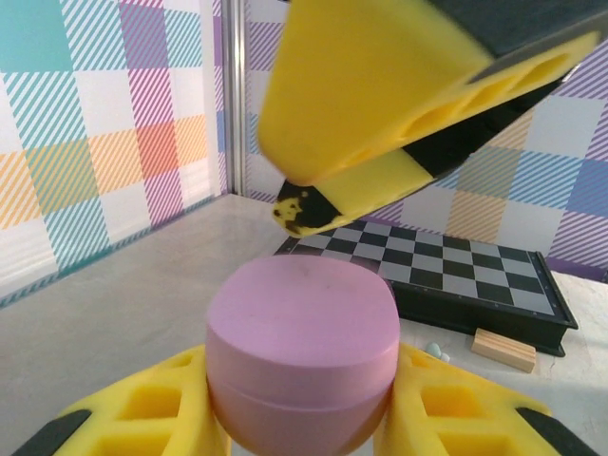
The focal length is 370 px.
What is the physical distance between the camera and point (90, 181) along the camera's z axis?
546mm

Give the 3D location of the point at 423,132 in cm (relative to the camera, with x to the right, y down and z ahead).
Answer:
(2.4, -1.9, 7.1)

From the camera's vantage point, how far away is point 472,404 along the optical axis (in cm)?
6.3

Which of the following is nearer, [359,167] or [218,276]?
[359,167]

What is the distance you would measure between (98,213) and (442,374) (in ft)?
1.978

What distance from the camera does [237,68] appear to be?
75.5cm

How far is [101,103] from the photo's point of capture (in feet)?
1.753

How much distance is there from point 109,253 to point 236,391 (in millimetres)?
614

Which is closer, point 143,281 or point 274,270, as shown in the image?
point 274,270

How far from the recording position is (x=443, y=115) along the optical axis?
69 mm

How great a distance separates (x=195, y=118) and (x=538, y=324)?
0.648 metres

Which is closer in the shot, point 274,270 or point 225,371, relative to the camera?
point 225,371

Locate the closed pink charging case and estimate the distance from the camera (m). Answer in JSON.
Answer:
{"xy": [302, 332], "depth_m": 0.065}

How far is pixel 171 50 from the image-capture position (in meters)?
0.632

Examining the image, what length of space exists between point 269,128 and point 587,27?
5.3 cm

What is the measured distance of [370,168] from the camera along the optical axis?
5.71 inches

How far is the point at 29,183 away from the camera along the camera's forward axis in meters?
0.468

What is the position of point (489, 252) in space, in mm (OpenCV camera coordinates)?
(278, 34, 541)
